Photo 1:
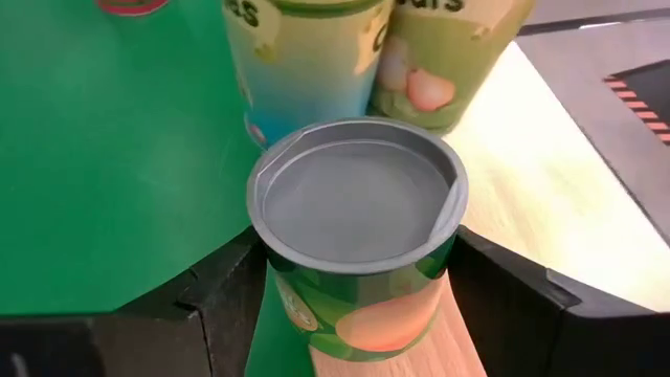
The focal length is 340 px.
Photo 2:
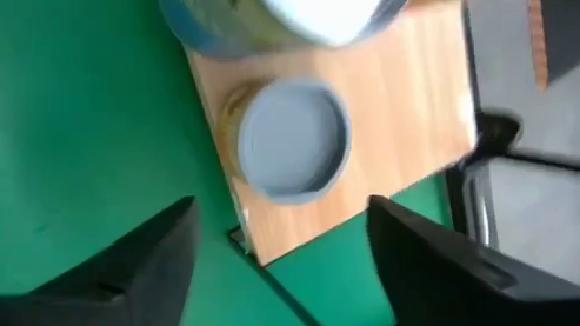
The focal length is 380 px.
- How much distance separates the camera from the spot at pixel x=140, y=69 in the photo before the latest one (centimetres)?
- approx. 27.2 centimetres
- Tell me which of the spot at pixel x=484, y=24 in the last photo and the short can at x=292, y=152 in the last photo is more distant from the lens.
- the spot at pixel x=484, y=24 in the last photo
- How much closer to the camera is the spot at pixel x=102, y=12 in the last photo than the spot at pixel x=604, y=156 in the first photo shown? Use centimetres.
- 118.3 centimetres
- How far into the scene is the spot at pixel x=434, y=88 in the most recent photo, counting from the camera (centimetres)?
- approx. 28.1 centimetres
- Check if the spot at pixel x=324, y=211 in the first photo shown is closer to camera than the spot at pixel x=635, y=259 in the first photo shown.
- yes
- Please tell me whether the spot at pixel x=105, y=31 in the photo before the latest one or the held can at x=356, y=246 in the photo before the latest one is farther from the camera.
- the spot at pixel x=105, y=31 in the photo before the latest one
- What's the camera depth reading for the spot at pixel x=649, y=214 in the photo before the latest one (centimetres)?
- approx. 126.7 centimetres
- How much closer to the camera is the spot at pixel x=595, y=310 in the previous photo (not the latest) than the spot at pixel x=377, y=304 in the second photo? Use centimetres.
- 29.2 centimetres
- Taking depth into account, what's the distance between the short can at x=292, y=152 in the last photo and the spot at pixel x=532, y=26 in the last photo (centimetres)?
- approx. 195.5 centimetres
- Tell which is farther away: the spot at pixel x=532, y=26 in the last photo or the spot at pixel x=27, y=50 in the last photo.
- the spot at pixel x=532, y=26 in the last photo
